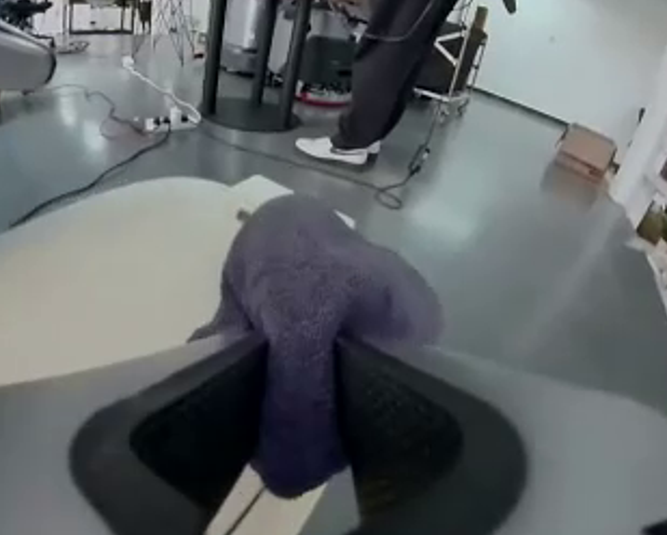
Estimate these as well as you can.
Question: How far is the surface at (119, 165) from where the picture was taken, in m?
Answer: About 0.906 m.

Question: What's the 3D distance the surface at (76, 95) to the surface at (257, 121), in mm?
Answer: About 1038 mm.

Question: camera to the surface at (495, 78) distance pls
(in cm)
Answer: About 436.4 cm.

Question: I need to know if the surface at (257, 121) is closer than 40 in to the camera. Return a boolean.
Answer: False

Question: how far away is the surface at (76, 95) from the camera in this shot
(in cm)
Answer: About 125.2 cm.

